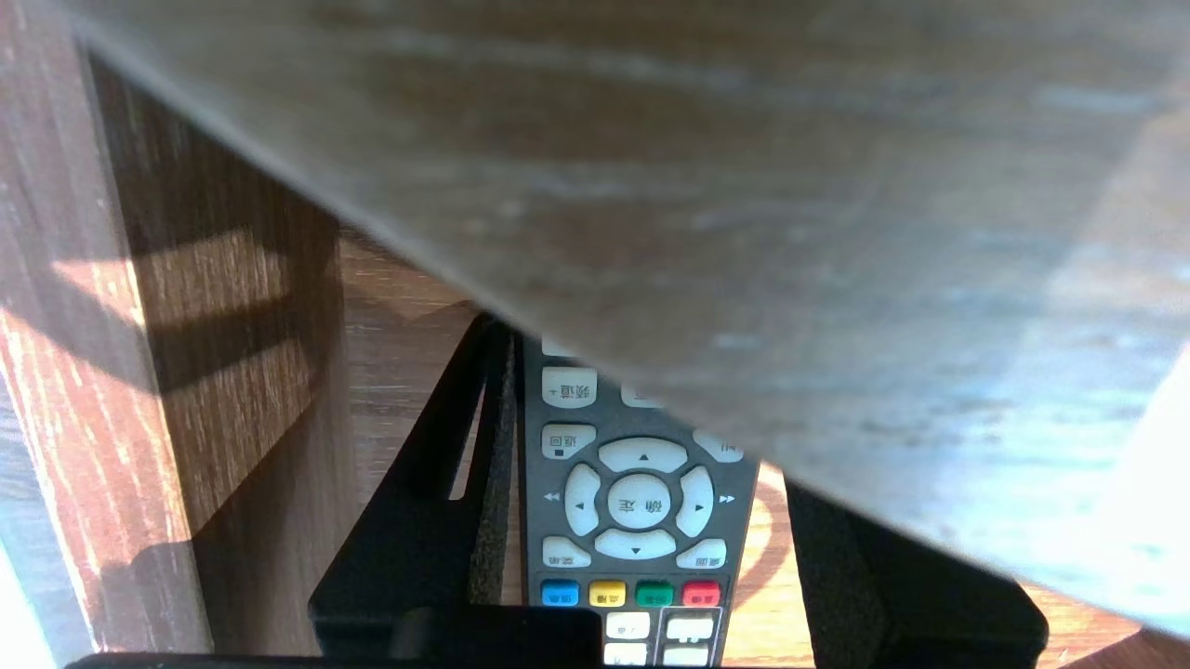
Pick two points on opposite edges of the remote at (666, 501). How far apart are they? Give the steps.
Real span ≈ 4.9 cm
Edge pixels: (522, 501), (751, 501)
Apparent span = 751 - 522 = 229 px
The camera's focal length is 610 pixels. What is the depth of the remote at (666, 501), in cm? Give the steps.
Distance = focal length × real span / apparent span = 610 × 4.9 / 229 = 13.1 cm
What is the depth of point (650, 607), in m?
0.14
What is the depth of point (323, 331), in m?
0.11
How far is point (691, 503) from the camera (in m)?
0.13
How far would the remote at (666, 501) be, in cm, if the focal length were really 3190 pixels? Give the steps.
Distance = focal length × real span / apparent span = 3190 × 4.9 / 229 = 68.3 cm
